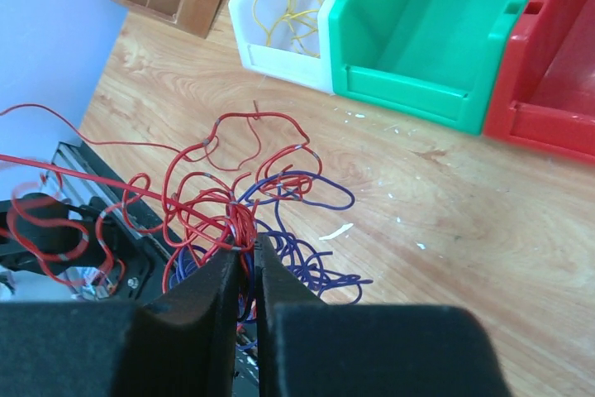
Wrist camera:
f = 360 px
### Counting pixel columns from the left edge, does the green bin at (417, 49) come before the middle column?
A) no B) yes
A) no

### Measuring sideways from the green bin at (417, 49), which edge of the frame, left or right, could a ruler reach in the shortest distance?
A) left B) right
B) right

